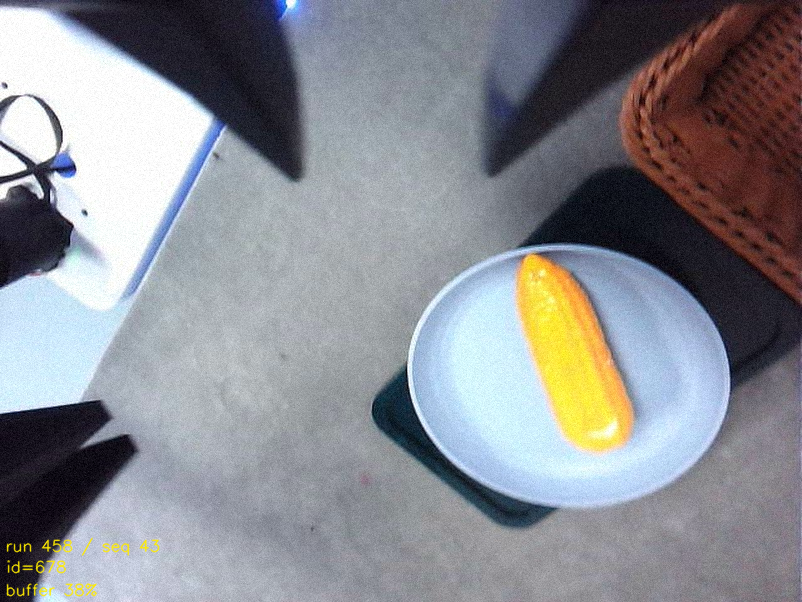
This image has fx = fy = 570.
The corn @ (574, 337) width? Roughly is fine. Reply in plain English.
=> Width-wise, the corn @ (574, 337) comes in at 5 cm.
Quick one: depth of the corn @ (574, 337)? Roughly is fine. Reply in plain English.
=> Looking through the camera, the corn @ (574, 337) is about 35 cm away.
